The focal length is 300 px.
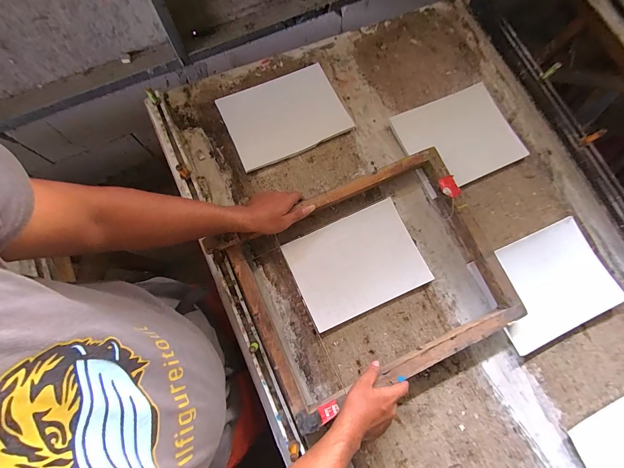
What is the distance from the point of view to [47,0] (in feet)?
2.237

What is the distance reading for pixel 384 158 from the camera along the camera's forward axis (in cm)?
69.8

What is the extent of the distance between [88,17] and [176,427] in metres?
0.972

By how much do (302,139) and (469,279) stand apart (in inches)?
18.98

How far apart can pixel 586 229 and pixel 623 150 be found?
0.846 metres

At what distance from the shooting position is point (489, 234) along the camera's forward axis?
673 mm

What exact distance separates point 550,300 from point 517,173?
0.959 feet

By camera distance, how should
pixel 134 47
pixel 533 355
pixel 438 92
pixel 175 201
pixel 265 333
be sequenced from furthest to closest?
pixel 134 47, pixel 438 92, pixel 533 355, pixel 265 333, pixel 175 201

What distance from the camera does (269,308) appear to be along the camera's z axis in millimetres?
617

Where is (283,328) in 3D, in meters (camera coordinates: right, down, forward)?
(-0.060, 0.194, 0.610)

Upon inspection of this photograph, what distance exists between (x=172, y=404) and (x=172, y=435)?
0.096 ft

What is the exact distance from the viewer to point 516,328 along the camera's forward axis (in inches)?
24.43

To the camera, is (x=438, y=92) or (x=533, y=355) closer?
(x=533, y=355)

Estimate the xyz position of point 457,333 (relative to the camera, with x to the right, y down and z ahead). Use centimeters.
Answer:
(28.8, 19.6, 58.7)

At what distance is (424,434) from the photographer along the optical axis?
578mm

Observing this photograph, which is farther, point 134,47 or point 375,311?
point 134,47

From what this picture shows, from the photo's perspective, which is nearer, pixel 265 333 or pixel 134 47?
pixel 265 333

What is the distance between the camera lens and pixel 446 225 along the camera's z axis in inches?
26.30

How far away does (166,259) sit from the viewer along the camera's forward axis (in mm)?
779

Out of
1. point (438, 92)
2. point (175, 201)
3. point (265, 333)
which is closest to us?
point (175, 201)

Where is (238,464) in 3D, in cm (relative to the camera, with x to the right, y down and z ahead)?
(-15.5, 48.1, 62.2)

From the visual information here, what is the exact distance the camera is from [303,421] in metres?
0.528

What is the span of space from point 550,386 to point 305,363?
0.500 metres
